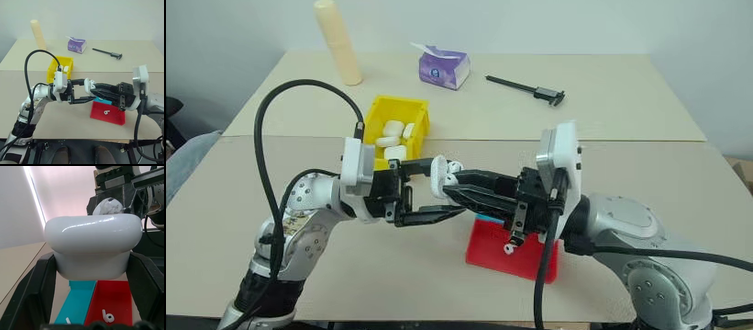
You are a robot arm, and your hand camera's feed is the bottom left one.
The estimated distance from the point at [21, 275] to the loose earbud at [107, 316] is three hundred thirty millimetres.
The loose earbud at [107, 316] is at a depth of two hundred forty-one millimetres.
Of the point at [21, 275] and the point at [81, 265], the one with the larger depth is the point at [21, 275].
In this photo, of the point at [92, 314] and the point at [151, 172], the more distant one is the point at [92, 314].
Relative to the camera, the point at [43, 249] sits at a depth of six hundred twenty-six millimetres.
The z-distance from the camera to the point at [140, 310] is seventy-seven millimetres.
